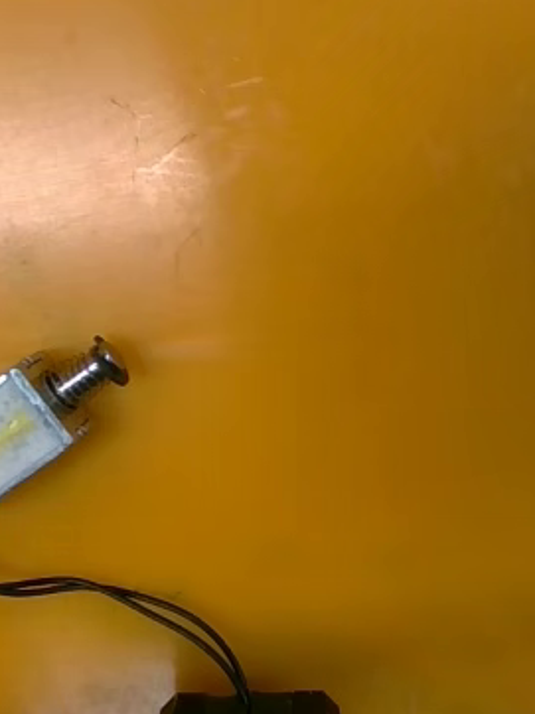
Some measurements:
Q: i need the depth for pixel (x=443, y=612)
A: 4.0 in
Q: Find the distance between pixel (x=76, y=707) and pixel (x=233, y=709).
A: 0.9 in
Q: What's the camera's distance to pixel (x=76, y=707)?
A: 4.1 in
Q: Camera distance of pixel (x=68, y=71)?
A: 3.5 in
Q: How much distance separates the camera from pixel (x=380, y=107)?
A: 3.5 in
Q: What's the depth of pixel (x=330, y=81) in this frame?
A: 3.5 in
